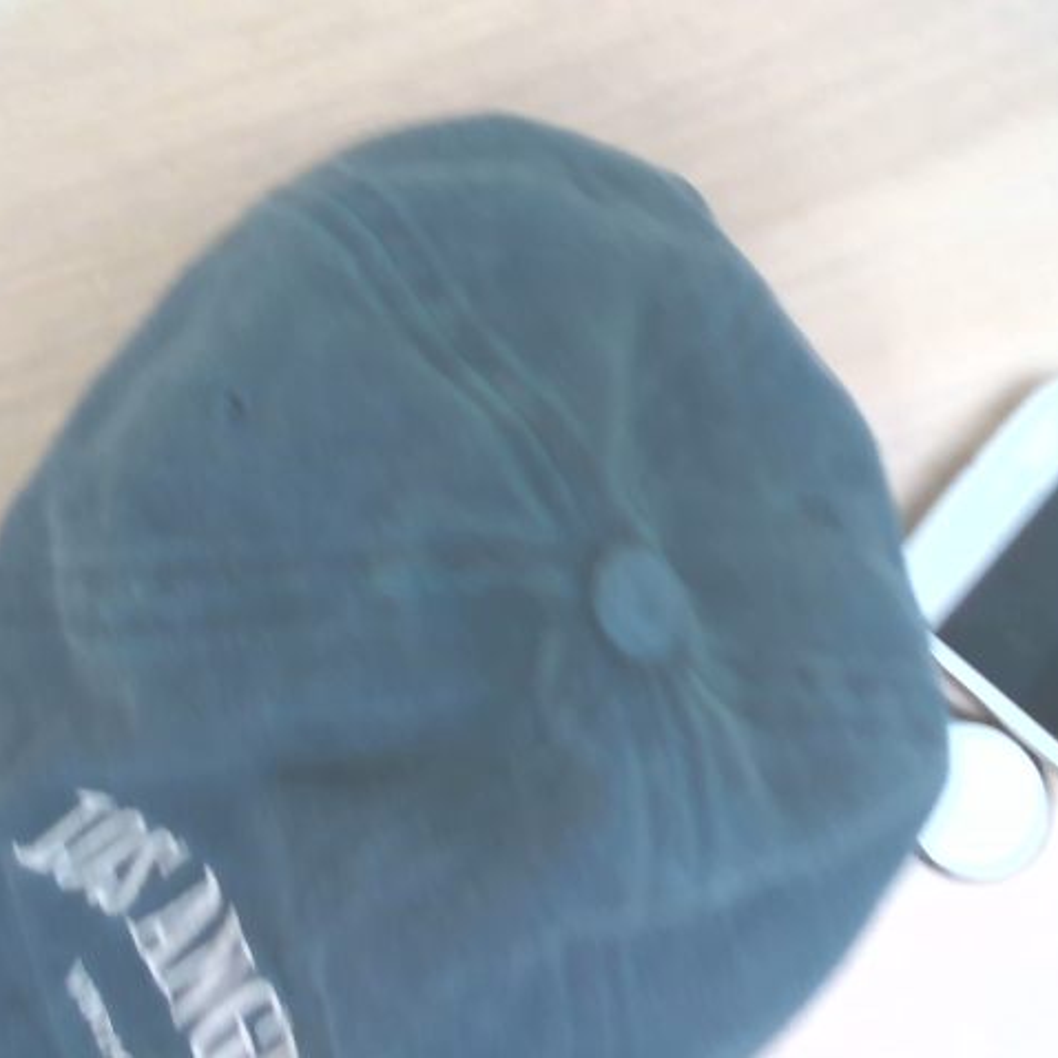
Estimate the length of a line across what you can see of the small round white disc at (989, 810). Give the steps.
Physical size ≈ 3.3 cm
Opposite edges: (968, 882), (1011, 738)
Size in the image = √((1011 - 968)² + (882 - 738)²) = 150 px
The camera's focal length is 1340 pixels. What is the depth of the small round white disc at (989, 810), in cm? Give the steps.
Distance from the camera = focal length × physical size / size in the image = 1340 × 3.3 / 150 = 29.5 cm
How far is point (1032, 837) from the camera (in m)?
0.293
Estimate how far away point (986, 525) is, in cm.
29.6
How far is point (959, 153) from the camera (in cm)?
31.3
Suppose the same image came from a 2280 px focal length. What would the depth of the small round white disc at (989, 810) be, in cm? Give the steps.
Distance from the camera = focal length × physical size / size in the image = 2280 × 3.3 / 150 = 50.2 cm
